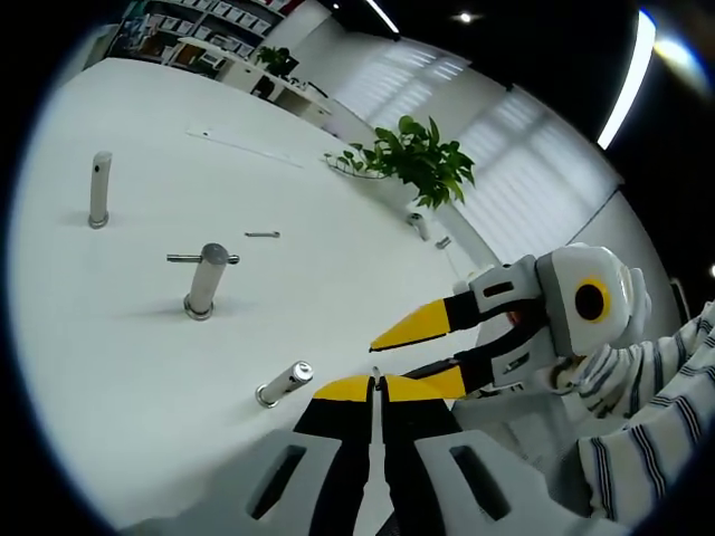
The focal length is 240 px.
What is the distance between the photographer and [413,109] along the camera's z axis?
8.284 feet

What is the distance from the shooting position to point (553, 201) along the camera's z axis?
1.81 meters

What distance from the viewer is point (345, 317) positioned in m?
0.28

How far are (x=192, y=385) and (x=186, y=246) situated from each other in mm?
130

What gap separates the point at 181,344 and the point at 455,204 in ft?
8.39

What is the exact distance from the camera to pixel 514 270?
0.14 meters

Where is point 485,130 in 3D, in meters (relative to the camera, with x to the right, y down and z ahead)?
(1.267, -1.624, 2.113)

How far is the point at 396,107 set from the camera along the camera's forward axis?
2.65 m

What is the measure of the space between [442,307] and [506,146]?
2.73m

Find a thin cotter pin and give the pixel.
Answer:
(377, 374)

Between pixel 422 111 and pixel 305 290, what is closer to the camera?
pixel 305 290

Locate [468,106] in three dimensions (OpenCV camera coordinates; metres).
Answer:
(1.148, -2.015, 2.176)

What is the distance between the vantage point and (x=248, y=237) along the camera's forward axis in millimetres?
245

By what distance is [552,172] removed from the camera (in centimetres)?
178.7

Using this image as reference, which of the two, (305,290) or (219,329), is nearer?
(219,329)

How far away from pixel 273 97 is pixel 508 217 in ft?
12.51

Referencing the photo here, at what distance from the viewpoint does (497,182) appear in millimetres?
2107

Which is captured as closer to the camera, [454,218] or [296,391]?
[296,391]
